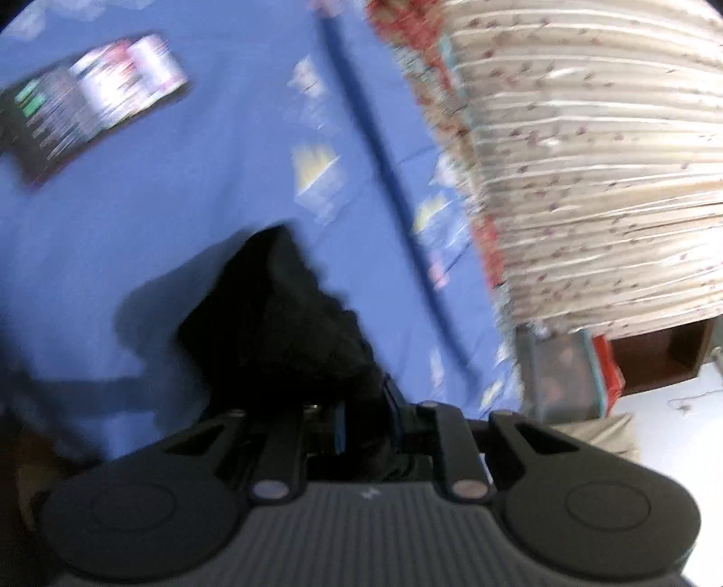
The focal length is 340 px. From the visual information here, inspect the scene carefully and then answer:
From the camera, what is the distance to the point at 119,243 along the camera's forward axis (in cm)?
14.6

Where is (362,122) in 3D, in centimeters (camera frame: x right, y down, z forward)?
(-1.5, -33.2, 52.8)

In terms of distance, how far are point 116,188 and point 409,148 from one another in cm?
55.2

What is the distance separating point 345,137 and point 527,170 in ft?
3.504

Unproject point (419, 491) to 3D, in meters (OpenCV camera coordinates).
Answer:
(0.010, 0.036, 0.061)

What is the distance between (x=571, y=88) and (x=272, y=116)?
1281 mm

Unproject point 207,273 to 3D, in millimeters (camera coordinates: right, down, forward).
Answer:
(-110, -25, 207)

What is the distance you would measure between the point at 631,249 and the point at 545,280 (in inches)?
18.94

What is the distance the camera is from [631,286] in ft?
4.351

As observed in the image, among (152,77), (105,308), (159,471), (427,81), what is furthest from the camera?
(427,81)

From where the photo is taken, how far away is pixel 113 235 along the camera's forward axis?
143 millimetres

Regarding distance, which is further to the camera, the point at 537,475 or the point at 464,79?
the point at 464,79

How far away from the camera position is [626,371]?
64.72 inches

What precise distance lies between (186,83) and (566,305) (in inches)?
68.55

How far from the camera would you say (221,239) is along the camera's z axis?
22.4 centimetres

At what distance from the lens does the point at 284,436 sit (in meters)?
0.080

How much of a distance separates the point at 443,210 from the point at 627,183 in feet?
3.605

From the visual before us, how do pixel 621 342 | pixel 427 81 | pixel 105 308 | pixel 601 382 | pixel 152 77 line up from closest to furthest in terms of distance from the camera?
pixel 105 308, pixel 152 77, pixel 427 81, pixel 601 382, pixel 621 342

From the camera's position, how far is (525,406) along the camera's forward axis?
124.6 cm

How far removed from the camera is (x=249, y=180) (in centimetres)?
25.8

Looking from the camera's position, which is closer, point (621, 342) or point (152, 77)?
point (152, 77)

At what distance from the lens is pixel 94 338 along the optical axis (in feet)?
0.417

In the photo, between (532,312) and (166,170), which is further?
(532,312)
